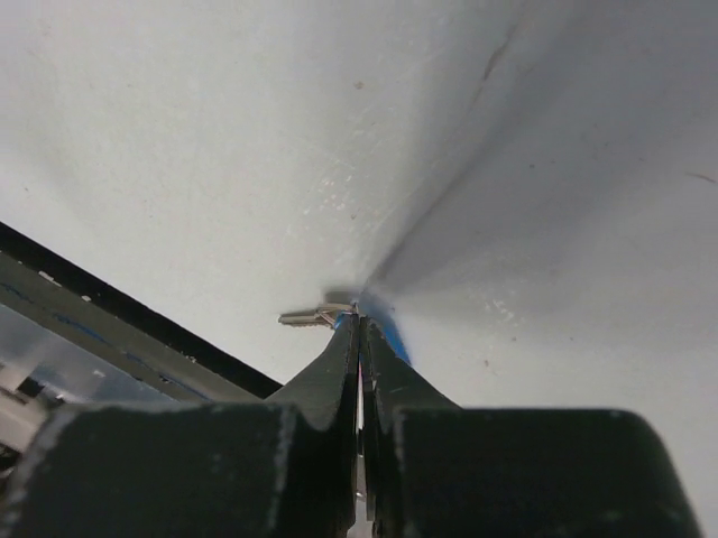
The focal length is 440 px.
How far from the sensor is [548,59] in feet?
0.26

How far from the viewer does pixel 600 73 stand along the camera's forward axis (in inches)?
3.05

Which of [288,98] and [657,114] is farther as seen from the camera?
[288,98]

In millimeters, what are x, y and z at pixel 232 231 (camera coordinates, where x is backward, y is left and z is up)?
(-159, 48, 15)

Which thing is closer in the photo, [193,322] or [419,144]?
[419,144]

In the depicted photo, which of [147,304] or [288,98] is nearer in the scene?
[288,98]

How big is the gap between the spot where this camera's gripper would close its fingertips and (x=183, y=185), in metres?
0.08

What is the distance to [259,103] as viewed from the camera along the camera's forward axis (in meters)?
0.11

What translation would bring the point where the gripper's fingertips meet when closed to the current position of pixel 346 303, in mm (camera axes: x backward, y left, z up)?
(-17, 6, 5)

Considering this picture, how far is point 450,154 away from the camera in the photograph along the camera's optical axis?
102mm

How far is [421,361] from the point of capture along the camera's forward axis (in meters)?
0.18

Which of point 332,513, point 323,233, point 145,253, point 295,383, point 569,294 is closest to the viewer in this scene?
point 332,513

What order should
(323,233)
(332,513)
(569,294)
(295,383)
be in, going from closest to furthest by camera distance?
1. (332,513)
2. (295,383)
3. (569,294)
4. (323,233)

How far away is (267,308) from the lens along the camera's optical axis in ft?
0.64

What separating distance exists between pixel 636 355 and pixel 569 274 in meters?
0.04

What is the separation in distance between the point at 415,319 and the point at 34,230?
211 mm

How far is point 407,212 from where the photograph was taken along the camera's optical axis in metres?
0.12

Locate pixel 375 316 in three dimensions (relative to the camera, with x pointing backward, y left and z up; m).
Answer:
(-0.167, -0.004, -0.017)

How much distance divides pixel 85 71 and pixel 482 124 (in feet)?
0.38

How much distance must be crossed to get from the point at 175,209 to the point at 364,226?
77 millimetres

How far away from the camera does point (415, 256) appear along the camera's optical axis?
133 millimetres

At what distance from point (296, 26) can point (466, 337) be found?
0.11 meters

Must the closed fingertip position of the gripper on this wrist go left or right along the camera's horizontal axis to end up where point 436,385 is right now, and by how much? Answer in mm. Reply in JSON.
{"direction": "right", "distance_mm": 33}

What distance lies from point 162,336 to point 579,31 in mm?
280

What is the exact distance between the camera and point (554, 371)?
0.15 m

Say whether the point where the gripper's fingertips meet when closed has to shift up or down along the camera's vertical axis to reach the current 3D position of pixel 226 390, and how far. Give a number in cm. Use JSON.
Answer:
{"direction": "down", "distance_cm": 6.7}

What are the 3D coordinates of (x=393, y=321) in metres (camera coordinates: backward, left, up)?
(-0.164, -0.011, -0.019)
